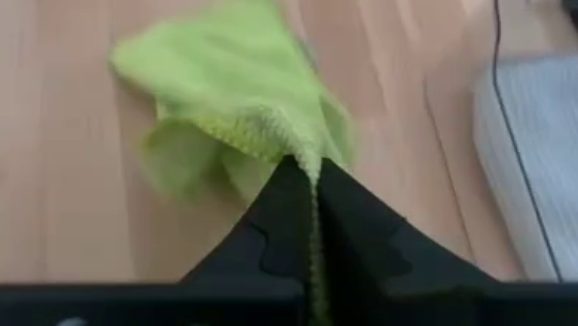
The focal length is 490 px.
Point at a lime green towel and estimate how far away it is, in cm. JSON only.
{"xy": [205, 85], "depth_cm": 30.8}
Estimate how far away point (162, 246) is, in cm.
29.0
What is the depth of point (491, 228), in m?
0.326
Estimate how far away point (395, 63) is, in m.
0.361
